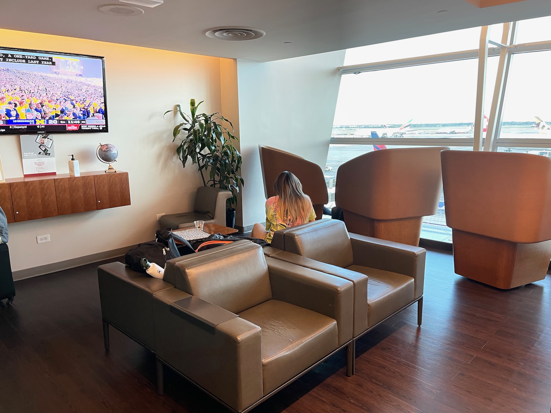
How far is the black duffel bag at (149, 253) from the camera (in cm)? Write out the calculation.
Opposite edges: (125, 262), (170, 250)
True span ≈ 31.2 cm
Span in the image = √((170 - 125)² + (262 - 250)²) = 47 px
Focal length ≈ 400 px
Distance = focal length · true span / span in the image = 400 · 31.2 / 47 = 265.5 cm
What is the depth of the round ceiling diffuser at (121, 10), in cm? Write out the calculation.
Opposite edges: (99, 9), (144, 11)
True span ≈ 34.5 cm
Span in the image = √((144 - 99)² + (11 - 9)²) = 45 px
Distance = focal length · true span / span in the image = 400 · 34.5 / 45 = 306.7 cm
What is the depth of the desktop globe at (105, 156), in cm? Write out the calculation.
Opposite edges: (107, 143), (107, 172)
True span ≈ 34.1 cm
Span in the image = 172 - 143 = 29 px
Distance = focal length · true span / span in the image = 400 · 34.1 / 29 = 470.3 cm
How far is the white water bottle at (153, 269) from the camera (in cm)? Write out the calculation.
Opposite edges: (140, 261), (163, 275)
True span ≈ 16.6 cm
Span in the image = √((163 - 140)² + (275 - 261)²) = 27 px
Distance = focal length · true span / span in the image = 400 · 16.6 / 27 = 245.9 cm
